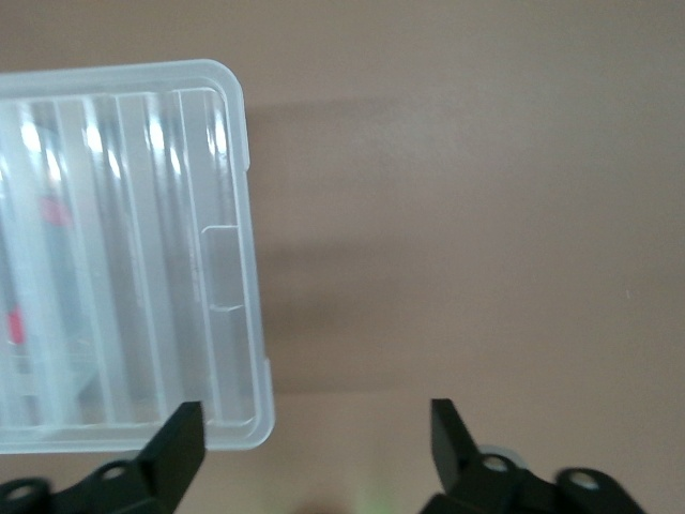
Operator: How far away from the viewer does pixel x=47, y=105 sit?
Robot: around 422 millimetres
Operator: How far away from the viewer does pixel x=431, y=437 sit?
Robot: around 147 millimetres
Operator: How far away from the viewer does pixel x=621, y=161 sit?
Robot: around 544 millimetres
